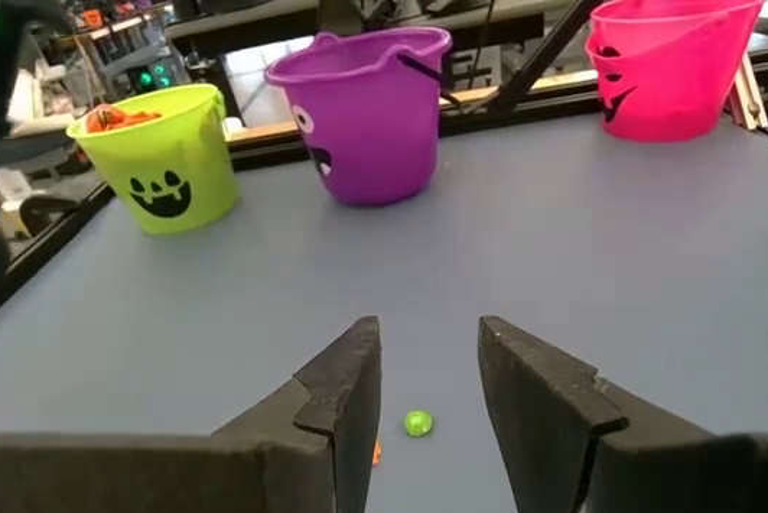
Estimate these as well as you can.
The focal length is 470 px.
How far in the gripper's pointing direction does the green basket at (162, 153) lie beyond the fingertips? Approximately 34.2 centimetres
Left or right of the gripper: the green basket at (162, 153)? Left
